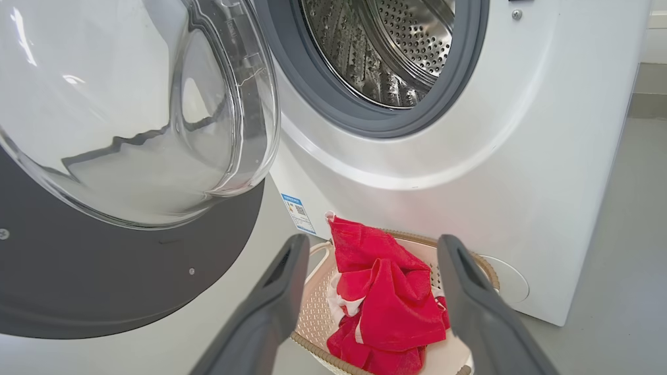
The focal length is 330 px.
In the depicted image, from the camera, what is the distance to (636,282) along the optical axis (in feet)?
1.561

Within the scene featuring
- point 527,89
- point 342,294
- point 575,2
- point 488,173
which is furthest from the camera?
point 342,294

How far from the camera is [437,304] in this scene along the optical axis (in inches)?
18.06

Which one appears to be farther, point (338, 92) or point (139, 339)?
point (139, 339)

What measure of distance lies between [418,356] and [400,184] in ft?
0.793

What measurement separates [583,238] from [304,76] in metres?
0.431

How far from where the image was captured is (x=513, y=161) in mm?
338

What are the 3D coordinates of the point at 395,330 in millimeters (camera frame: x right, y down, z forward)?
(80, 187, 417)

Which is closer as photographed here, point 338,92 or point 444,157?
point 444,157

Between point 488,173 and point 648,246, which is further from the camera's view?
point 648,246

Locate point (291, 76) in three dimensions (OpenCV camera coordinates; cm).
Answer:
(-6.4, -17.2, 51.4)

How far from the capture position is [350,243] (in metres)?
0.474

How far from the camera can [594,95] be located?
0.256m

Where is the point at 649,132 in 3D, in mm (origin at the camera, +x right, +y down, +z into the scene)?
(811, -141, 752)

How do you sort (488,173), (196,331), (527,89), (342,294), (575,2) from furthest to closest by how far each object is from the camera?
(196,331)
(342,294)
(488,173)
(527,89)
(575,2)

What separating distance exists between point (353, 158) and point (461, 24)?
0.268 meters

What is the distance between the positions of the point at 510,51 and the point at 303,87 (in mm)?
308

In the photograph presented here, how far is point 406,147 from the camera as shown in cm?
45.0

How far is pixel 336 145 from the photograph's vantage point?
21.35 inches

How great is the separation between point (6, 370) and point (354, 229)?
92.9 centimetres

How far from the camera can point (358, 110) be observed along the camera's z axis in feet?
1.649

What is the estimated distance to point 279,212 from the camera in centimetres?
93.3

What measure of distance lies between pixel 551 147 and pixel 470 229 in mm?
167
